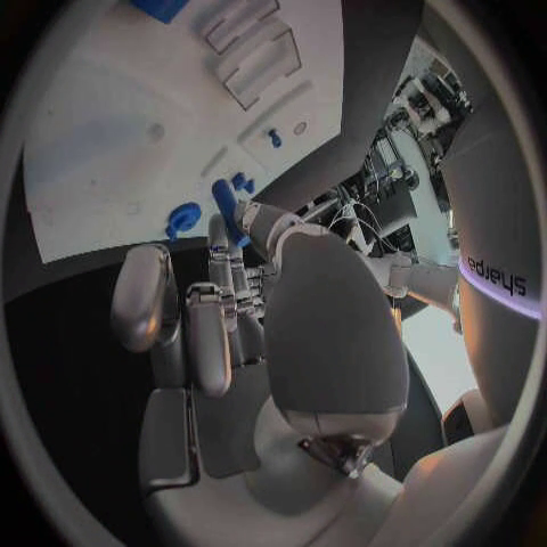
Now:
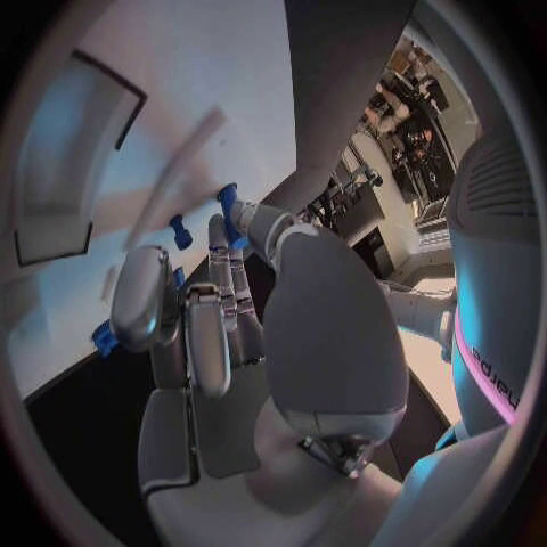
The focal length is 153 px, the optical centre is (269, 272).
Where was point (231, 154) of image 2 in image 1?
[308, 107]
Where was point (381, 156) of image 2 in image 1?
[420, 157]
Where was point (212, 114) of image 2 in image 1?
[307, 84]
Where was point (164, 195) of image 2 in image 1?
[275, 114]
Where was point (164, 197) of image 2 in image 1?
[275, 115]
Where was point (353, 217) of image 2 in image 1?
[386, 208]
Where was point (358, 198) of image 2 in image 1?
[392, 192]
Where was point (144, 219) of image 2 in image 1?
[260, 123]
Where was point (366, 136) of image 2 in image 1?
[406, 134]
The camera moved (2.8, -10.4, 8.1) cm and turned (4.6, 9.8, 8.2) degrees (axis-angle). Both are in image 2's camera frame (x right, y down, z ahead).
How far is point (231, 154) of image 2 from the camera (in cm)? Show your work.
Match in image 1: (308, 107)
Lens distortion: too large to triangulate
Estimated depth: about 10.2 cm
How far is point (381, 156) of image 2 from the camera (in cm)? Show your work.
Match in image 1: (420, 157)
Lens distortion: too large to triangulate
Estimated depth: about 208.5 cm
